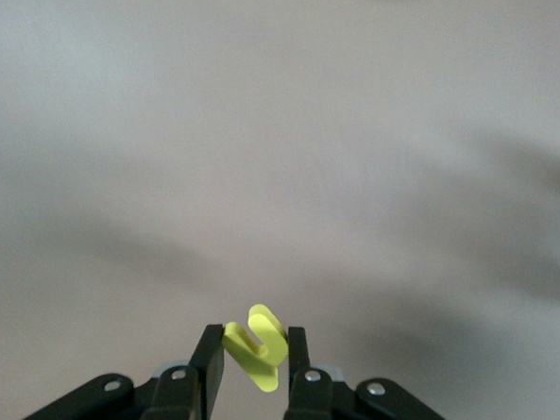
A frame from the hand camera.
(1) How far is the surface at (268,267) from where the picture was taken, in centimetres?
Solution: about 32.0 cm
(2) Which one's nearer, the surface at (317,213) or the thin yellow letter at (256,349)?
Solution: the thin yellow letter at (256,349)
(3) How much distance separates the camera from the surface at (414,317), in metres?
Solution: about 0.337 m
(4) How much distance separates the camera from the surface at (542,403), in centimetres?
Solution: about 35.7 cm
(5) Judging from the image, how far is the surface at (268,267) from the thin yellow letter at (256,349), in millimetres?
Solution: about 170 mm
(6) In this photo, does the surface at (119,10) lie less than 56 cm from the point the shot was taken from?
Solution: yes
